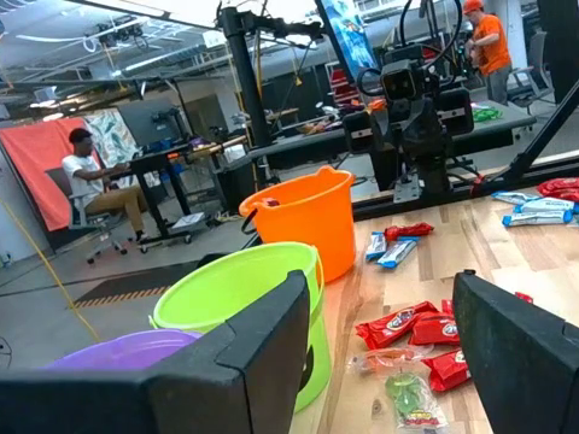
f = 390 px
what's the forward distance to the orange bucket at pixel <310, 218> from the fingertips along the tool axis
368 mm
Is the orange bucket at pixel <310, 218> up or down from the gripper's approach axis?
down
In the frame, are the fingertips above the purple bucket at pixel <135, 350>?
yes
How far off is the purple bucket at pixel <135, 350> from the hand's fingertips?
213 mm
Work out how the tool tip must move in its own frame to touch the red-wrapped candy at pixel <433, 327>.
71 mm right, 166 mm down and 218 mm forward
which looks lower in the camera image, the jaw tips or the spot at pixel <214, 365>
the spot at pixel <214, 365>
